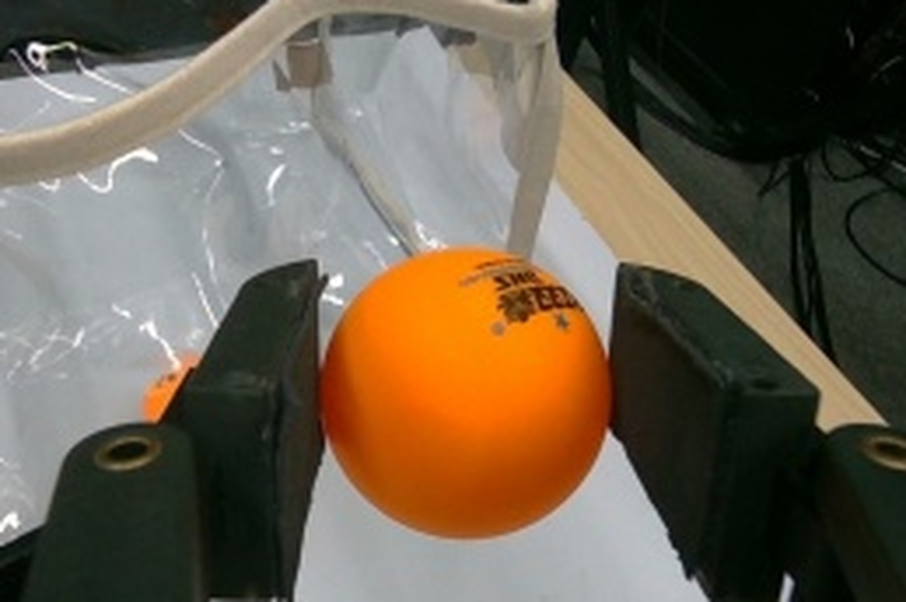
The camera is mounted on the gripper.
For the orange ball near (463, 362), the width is 3.3 centimetres.
